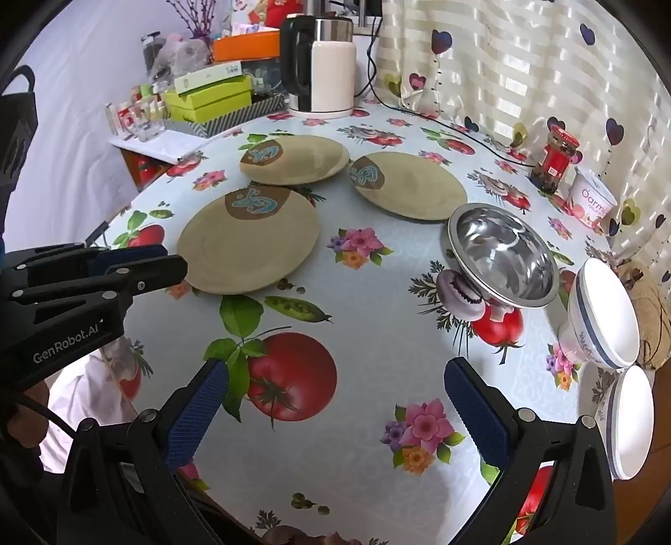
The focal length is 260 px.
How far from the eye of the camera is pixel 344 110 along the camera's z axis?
1.490 feet

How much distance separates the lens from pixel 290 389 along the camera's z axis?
6.68 inches

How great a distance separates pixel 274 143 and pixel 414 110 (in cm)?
42.2

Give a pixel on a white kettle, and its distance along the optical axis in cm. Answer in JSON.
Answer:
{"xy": [323, 67], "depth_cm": 36.3}

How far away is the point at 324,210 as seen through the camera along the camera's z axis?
275 mm

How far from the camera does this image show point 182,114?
0.443 m

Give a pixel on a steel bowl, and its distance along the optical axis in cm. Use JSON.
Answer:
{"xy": [503, 256], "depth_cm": 23.5}

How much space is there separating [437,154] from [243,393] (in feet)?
1.462

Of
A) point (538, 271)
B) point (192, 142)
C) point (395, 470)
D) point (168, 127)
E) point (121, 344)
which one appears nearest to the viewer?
point (395, 470)

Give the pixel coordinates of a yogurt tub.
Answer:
(594, 201)

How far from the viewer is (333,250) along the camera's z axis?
0.794ft

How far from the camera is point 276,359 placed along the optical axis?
0.182m

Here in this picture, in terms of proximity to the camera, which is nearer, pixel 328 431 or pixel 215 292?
pixel 328 431

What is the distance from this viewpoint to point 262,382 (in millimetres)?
172

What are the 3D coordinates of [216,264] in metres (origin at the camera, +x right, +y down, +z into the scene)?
(-0.112, -0.020, 0.227)

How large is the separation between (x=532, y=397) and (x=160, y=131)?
2.882 ft

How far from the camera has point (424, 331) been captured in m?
0.196

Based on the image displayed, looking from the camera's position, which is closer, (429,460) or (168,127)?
(429,460)

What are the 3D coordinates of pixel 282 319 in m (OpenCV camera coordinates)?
(-0.042, 0.027, 0.201)

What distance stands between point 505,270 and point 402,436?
198 mm

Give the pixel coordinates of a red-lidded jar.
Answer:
(554,157)
